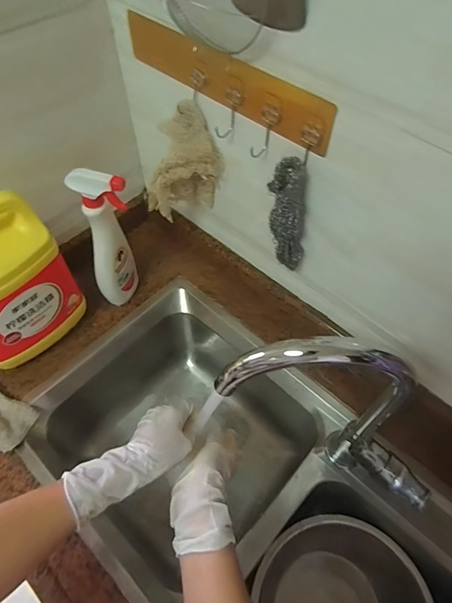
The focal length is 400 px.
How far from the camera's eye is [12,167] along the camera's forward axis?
0.602 m

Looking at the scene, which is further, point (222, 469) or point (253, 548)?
point (253, 548)

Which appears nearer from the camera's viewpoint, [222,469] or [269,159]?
[222,469]

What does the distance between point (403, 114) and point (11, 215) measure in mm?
486

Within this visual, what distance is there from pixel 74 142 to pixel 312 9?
433 mm

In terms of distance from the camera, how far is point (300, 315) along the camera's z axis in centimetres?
68.5

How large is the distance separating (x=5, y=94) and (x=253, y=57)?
0.344 metres

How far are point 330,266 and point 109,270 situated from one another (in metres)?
0.358

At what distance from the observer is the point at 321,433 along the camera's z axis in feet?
2.107

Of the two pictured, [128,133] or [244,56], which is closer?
[244,56]

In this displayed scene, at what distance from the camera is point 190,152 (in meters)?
0.576

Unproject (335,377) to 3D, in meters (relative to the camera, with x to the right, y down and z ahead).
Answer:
(0.187, 0.129, 0.680)

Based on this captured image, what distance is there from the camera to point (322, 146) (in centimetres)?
46.3

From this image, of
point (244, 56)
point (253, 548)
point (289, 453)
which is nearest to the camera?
point (244, 56)

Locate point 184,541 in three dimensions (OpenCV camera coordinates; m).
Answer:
(-0.044, 0.254, 0.423)

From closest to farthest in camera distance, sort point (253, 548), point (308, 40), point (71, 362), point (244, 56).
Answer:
point (308, 40)
point (244, 56)
point (253, 548)
point (71, 362)

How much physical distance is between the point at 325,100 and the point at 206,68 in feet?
0.590

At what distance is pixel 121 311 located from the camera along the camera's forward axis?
74.5 centimetres

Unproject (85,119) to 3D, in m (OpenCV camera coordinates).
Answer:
(-0.227, -0.295, 0.646)

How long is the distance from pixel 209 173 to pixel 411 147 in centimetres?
29.8

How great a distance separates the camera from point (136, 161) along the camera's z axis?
0.773 meters

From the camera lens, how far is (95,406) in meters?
0.747

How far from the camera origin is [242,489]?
2.493 ft
